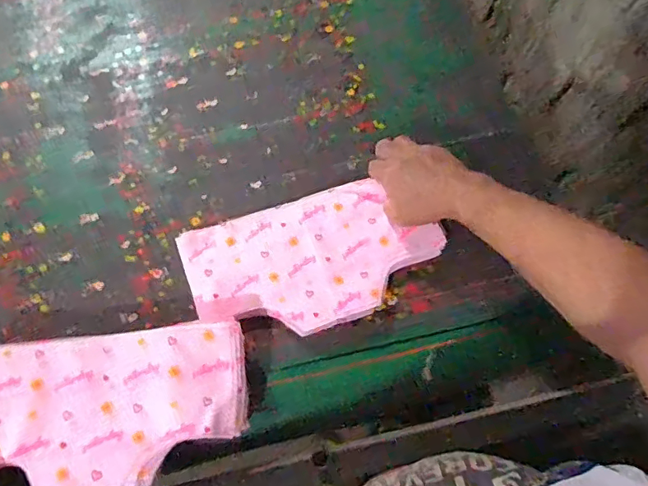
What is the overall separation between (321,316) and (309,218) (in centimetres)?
13.1

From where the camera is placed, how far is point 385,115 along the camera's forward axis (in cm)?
74.0

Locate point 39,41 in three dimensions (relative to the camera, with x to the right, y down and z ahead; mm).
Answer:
(-456, -323, 746)

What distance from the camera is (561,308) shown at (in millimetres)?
515

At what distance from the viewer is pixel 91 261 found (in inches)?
25.20

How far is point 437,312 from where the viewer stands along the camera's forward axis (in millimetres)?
633

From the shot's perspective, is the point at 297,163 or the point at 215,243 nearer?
the point at 215,243

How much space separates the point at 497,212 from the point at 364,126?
0.896ft

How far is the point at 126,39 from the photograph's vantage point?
0.76 metres

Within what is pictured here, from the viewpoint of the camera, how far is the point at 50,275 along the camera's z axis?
626 millimetres

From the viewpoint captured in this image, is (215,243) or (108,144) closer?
(215,243)

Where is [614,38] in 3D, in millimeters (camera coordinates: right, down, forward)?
(754, -536, 1310)

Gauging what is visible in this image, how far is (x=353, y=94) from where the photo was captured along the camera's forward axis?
29.50 inches

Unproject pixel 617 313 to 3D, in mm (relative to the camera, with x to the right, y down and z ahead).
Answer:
(262, 63, 461)

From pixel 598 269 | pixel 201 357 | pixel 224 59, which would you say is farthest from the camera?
pixel 224 59

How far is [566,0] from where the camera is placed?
55.94 inches

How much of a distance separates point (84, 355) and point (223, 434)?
179mm

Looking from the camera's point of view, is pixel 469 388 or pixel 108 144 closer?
pixel 469 388

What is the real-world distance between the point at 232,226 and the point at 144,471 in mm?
299

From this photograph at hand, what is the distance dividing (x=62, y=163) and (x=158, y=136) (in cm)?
14.2

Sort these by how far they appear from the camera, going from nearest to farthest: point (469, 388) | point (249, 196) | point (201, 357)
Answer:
1. point (201, 357)
2. point (469, 388)
3. point (249, 196)

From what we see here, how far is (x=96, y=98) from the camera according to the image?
718mm

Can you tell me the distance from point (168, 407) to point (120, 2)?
2.183 feet
